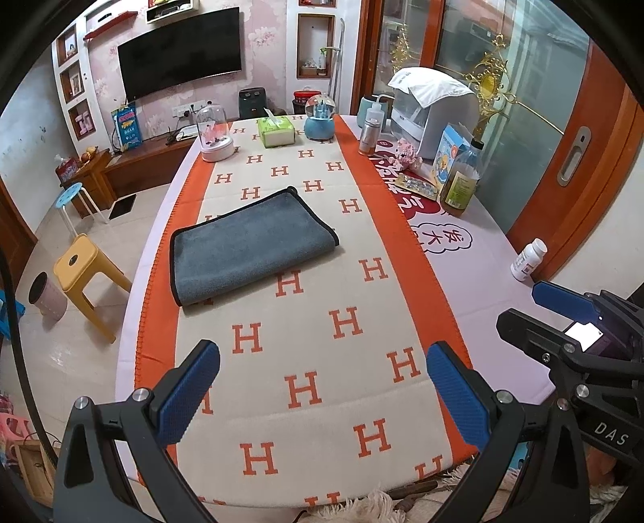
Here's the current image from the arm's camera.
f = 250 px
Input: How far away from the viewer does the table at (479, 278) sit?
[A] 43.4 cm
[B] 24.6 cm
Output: [A] 43.4 cm
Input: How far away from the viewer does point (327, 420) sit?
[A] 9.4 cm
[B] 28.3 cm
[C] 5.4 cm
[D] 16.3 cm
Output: [B] 28.3 cm
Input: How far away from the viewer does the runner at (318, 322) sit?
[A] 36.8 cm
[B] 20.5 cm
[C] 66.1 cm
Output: [A] 36.8 cm
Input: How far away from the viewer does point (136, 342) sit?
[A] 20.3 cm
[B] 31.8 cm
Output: [B] 31.8 cm
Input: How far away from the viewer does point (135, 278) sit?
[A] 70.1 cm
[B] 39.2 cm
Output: [B] 39.2 cm
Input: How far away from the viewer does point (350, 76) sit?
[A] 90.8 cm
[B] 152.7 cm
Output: [B] 152.7 cm
